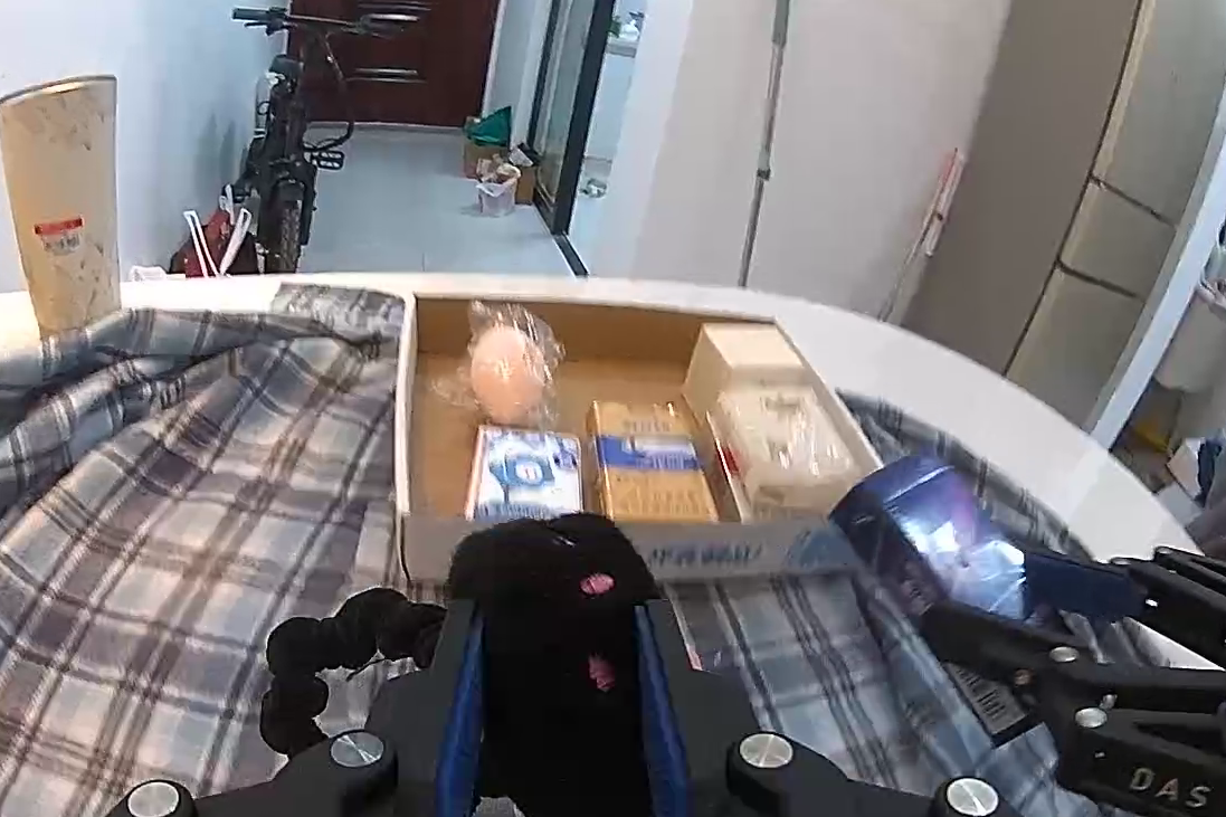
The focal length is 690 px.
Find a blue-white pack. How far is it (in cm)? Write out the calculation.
Location: (525, 471)
Opposite edges: (474, 472), (582, 483)
Apparent size = √((582 − 474)² + (483 − 472)²) = 109 px
Real size ≈ 4.8 cm
Distance = focal length × real size / apparent size = 690 × 4.8 / 109 = 30.4 cm
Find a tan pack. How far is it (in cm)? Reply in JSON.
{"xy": [657, 465], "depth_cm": 32.8}
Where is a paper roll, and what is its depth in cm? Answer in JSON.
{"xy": [59, 191], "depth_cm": 30.7}
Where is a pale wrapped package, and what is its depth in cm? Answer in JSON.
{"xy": [780, 420], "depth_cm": 33.1}
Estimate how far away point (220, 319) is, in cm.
33.8
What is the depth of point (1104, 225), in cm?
124.9
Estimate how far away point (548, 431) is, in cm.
34.9
